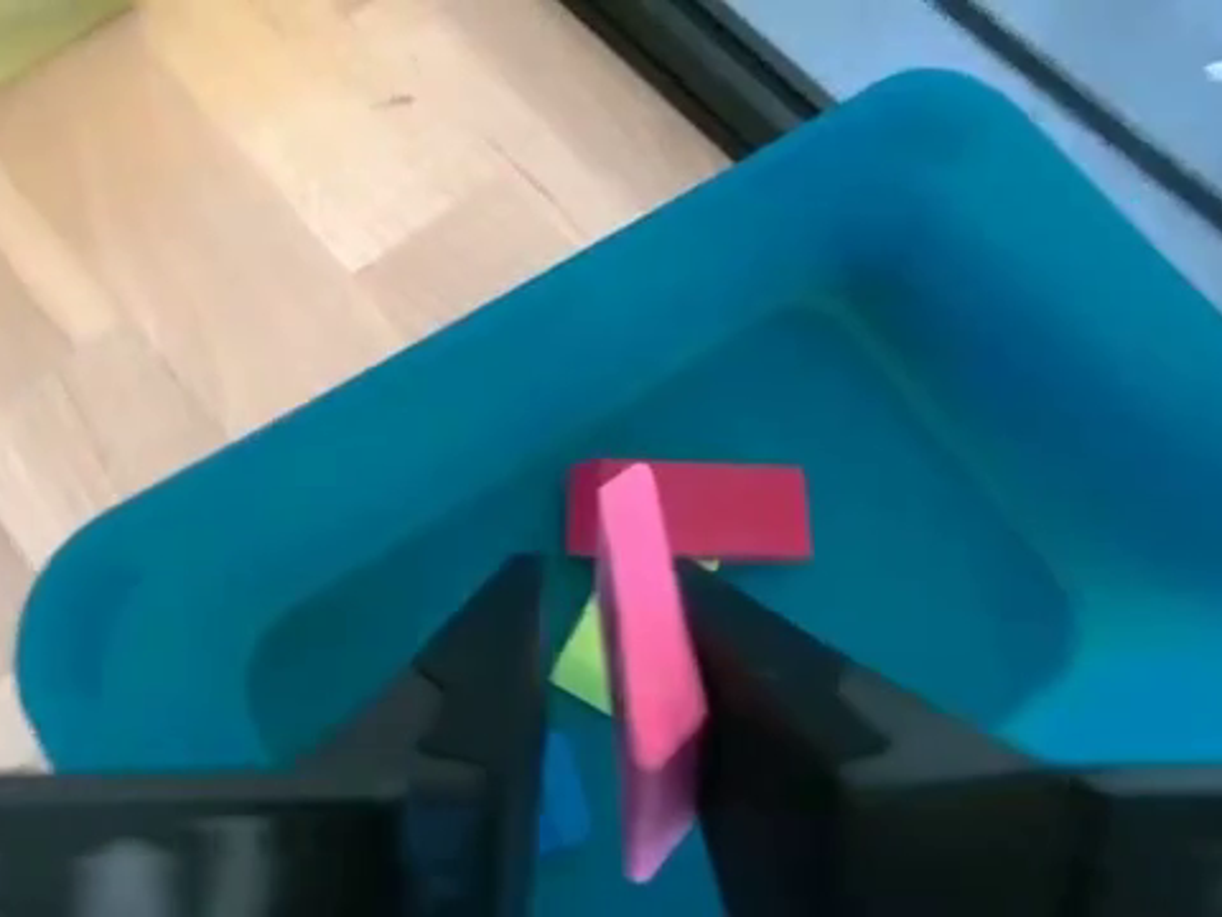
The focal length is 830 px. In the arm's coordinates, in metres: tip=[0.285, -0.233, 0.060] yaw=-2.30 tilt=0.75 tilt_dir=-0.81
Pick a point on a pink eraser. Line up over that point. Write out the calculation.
Pink eraser: pixel (655, 678)
Where the gripper would land: (617, 595)
Error right in the image ≈ 0.000 m
Error up in the image ≈ -0.013 m
Image right, in the arm's axes = (cos(yaw), sin(yaw)) = (cos(-2.30), sin(-2.30)) = (-0.666, -0.746)
Image up, in the arm's axes = (-sin(yaw), cos(yaw)) = (0.746, -0.666)
Move = error right × image right + error up × image up = 0.000 × (-0.666, -0.746) + (-0.013) × (0.746, -0.666) = (-0.010, 0.009) m
Target = tip + move = (0.285, -0.233) + (-0.010, 0.009) = (0.275, -0.224) m
Length of the move = √((-0.010)² + 0.009²) = 0.013 m
Already lined up (within 0.02 m)? 0.013 < 0.02, so yes
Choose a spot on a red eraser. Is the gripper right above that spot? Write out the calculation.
Red eraser: pixel (734, 505)
Where the gripper would land: (617, 595)
Error right in the image ≈ 0.034 m
Error up in the image ≈ 0.030 m
Image right, in the arm's axes = (cos(yaw), sin(yaw)) = (cos(-2.30), sin(-2.30)) = (-0.666, -0.746)
Image up, in the arm's axes = (-sin(yaw), cos(yaw)) = (0.746, -0.666)
Move = error right × image right + error up × image up = 0.034 × (-0.666, -0.746) + 0.030 × (0.746, -0.666) = (0.000, -0.045) m
Target = tip + move = (0.285, -0.233) + (0.000, -0.045) = (0.285, -0.278) m
Length of the move = √(0.000² + (-0.045)²) = 0.045 m
Lined up (within 0.02 m)? 0.045 ≥ 0.02, so no
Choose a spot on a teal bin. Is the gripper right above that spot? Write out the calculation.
Teal bin: pixel (892, 317)
Where the gripper would land: (617, 595)
Error right in the image ≈ 0.077 m
Error up in the image ≈ 0.080 m
Image right, in the arm's axes = (cos(yaw), sin(yaw)) = (cos(-2.30), sin(-2.30)) = (-0.666, -0.746)
Image up, in the arm's axes = (-sin(yaw), cos(yaw)) = (0.746, -0.666)
Move = error right × image right + error up × image up = 0.077 × (-0.666, -0.746) + 0.080 × (0.746, -0.666) = (0.008, -0.111) m
Target = tip + move = (0.285, -0.233) + (0.008, -0.111) = (0.293, -0.344) m
Length of the move = √(0.008² + (-0.111)²) = 0.111 m
Lined up (within 0.02 m)? 0.111 ≥ 0.02, so no
